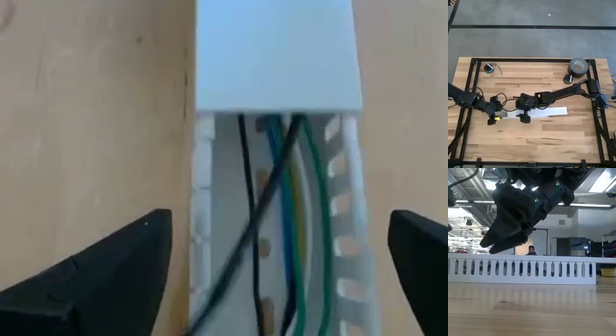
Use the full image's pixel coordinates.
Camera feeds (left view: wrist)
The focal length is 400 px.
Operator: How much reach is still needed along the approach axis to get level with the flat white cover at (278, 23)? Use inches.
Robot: 1.5
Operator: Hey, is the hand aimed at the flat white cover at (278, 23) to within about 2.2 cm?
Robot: no
